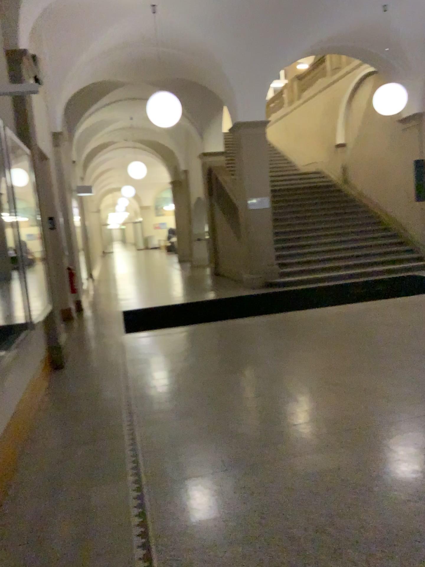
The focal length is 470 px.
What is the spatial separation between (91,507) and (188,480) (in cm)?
52

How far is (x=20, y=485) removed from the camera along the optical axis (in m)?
2.67

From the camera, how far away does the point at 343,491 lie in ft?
7.73

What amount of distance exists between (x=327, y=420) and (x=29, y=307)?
7.63ft

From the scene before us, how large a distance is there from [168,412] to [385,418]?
1532 mm

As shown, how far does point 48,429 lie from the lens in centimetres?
341

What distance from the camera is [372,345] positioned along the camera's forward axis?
4.84 metres

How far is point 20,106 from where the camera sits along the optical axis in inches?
185

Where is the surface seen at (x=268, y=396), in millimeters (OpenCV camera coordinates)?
(442, 936, 3725)

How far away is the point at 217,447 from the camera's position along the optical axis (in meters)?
2.92

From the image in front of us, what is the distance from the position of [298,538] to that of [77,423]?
1.98 metres

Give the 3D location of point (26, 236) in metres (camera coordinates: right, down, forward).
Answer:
(-1.39, -0.30, 3.56)

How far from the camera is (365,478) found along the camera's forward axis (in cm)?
246

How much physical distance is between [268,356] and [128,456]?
2.32 meters

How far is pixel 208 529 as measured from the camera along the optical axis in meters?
2.15

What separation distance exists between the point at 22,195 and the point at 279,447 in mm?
2585

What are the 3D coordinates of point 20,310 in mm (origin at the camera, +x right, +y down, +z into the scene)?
(-1335, 228, 3303)

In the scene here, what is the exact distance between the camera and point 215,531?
2135mm
